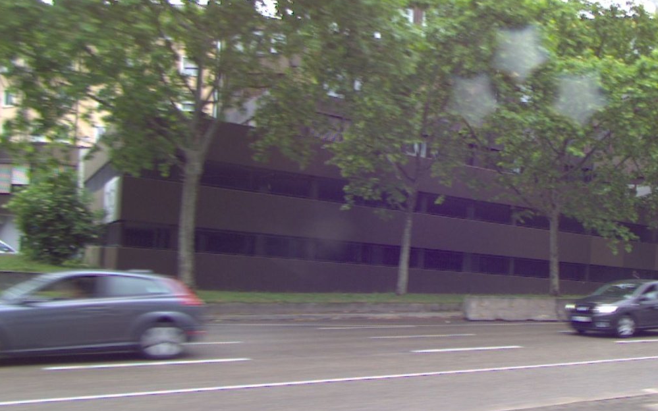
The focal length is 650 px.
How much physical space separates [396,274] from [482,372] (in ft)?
51.8

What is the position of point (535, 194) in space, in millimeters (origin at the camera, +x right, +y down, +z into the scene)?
(9644, -547, 29576)

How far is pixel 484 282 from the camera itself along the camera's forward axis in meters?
32.9

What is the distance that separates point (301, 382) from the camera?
8.02 m

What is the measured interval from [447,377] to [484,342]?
495 centimetres

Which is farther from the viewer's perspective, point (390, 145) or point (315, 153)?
point (315, 153)

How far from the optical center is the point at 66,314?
34.6ft

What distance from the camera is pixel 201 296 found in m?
11.4

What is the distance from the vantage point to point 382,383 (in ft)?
25.6

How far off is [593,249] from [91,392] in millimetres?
34082

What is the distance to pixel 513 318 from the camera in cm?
2049

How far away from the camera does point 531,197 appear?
113ft

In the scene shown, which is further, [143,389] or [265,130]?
[265,130]

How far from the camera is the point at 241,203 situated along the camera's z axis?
27882 mm

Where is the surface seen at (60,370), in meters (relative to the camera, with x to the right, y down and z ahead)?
(-3.66, 2.21, 9.41)

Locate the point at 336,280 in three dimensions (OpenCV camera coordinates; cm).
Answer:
(37, 326, 2944)

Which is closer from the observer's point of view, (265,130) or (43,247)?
(265,130)

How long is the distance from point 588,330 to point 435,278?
15.5 m

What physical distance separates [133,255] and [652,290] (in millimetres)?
18749

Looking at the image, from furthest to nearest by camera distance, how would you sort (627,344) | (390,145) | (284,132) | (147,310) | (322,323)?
(284,132), (390,145), (322,323), (627,344), (147,310)

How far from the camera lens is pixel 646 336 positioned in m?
14.8

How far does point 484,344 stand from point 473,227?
2064 cm

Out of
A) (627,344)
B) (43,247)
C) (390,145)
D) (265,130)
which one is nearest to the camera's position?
(627,344)
